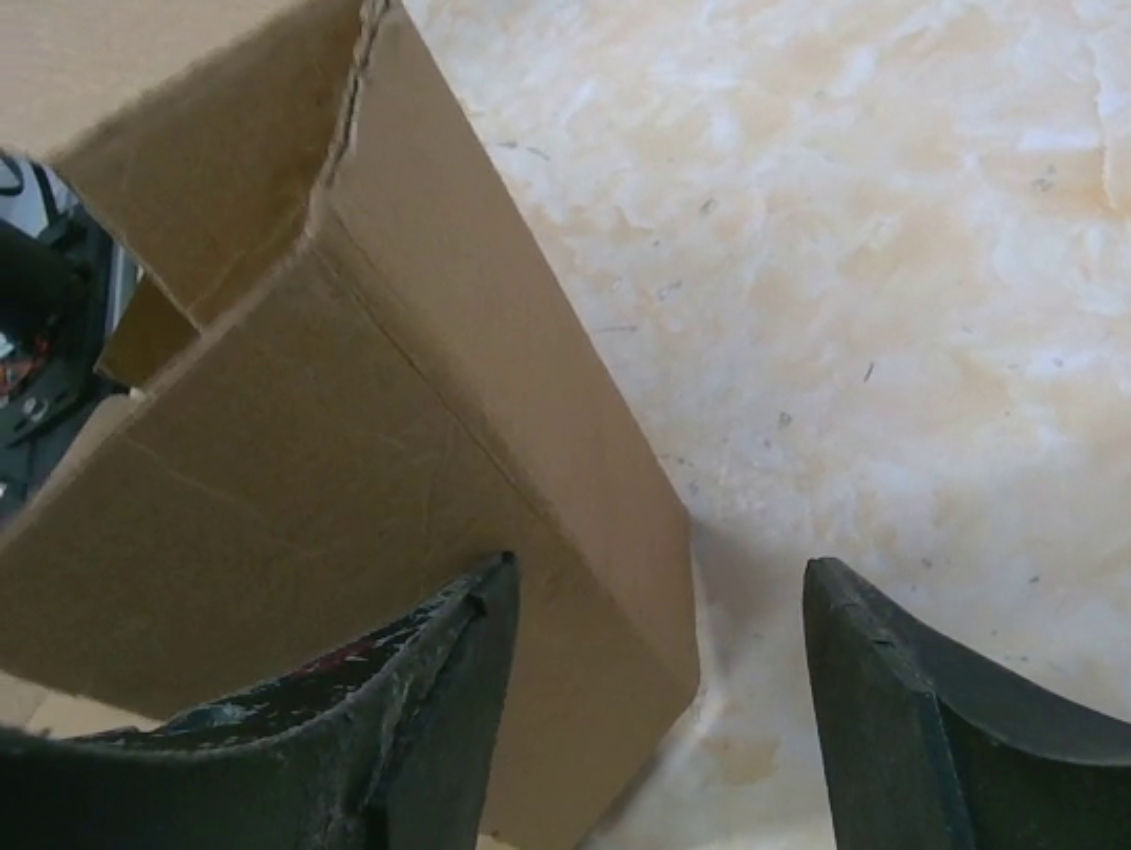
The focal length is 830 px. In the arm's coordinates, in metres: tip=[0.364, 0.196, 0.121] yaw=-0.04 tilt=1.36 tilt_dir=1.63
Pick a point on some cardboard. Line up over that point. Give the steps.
Cardboard: at (389, 405)
Spot straight below the gripper: (804, 697)
Error right in the image ≈ -0.016 m
Error up in the image ≈ 0.011 m
Image right, in the arm's axes = (cos(yaw), sin(yaw)) = (cos(-0.04), sin(-0.04)) = (0.999, -0.040)
Image up, in the arm's axes = (-sin(yaw), cos(yaw)) = (0.040, 0.999)
Move = error right · image right + error up · image up = -0.016 · (0.999, -0.040) + 0.011 · (0.040, 0.999) = (-0.016, 0.012) m
Goal = tip + move = (0.364, 0.196) + (-0.016, 0.012) = (0.348, 0.208) m
Length of the move = √((-0.016)² + 0.012²) = 0.02000 m
Already lined up (within 0.02 m)? 0.02000 ≥ 0.02, so no
